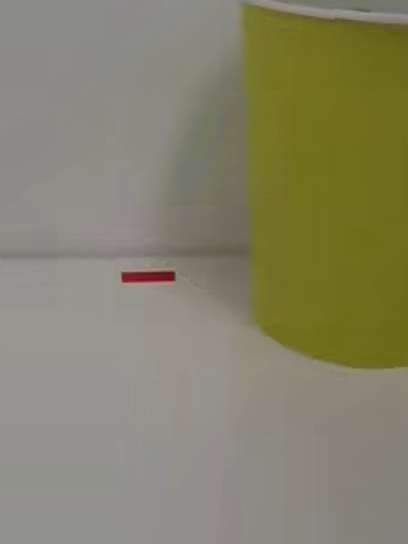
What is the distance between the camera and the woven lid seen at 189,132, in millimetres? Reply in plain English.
I can't answer that: there isn't a woven lid in the photo.
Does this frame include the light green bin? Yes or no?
Yes
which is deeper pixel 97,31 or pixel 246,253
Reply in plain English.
Of pixel 97,31 and pixel 246,253, the more remote from the camera is pixel 246,253.
